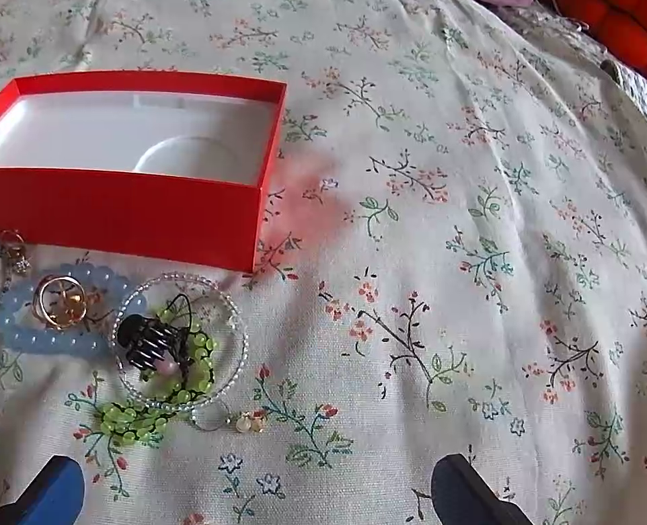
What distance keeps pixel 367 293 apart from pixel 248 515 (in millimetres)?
117

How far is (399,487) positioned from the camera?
0.500ft

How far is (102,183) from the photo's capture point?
6.22 inches

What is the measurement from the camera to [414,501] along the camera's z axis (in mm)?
149

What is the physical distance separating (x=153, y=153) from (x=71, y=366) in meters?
0.115

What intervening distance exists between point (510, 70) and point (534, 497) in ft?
1.302

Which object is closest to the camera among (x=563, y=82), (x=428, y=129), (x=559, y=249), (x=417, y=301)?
(x=417, y=301)

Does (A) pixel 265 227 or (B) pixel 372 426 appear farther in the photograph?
(A) pixel 265 227

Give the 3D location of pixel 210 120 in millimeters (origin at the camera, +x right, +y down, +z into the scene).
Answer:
(-59, -81, 214)

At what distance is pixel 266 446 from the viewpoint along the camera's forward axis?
0.515 feet

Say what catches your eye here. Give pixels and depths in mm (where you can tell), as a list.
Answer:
- small pearl earring (250, 420): 163 mm
- pale blue bead bracelet (52, 333)
- clear bead bracelet (179, 344)

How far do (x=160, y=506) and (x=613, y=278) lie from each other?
0.319 metres

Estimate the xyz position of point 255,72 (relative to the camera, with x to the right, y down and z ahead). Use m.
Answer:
(-0.048, -0.154, 0.304)

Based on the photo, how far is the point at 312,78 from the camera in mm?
310

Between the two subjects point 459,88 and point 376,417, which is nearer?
point 376,417

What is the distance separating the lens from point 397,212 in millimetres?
239

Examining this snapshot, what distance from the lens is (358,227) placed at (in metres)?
0.225

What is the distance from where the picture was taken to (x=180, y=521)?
0.429 feet
